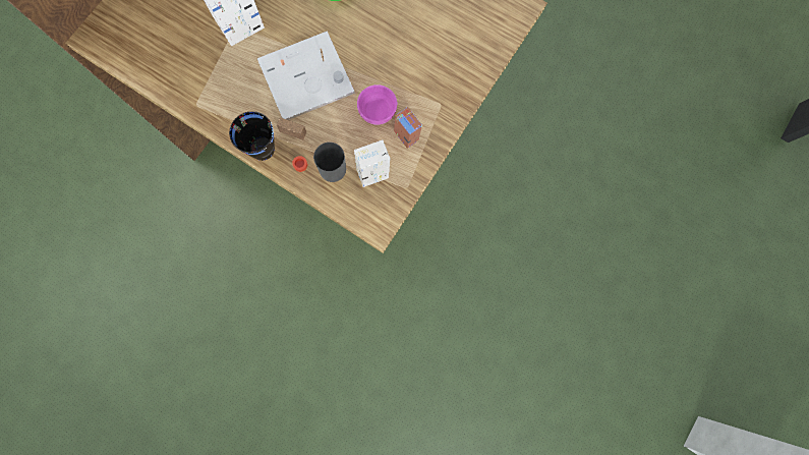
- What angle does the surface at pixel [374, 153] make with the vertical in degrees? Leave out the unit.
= 90
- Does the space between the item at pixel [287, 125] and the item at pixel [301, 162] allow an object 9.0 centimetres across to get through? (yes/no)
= No
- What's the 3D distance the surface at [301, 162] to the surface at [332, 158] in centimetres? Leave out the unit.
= 6.7
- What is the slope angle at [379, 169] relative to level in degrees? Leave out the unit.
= 90
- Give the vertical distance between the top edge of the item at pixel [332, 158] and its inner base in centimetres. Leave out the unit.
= 8.2
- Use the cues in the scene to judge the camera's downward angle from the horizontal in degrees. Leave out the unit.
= 80
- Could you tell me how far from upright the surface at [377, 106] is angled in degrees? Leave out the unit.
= 90
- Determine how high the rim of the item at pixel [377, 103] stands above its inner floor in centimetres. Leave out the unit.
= 3.5
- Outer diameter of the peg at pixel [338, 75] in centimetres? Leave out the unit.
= 2.2
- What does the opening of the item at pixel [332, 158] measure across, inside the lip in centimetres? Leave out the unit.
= 6.0
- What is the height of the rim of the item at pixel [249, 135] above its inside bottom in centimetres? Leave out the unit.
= 10.5
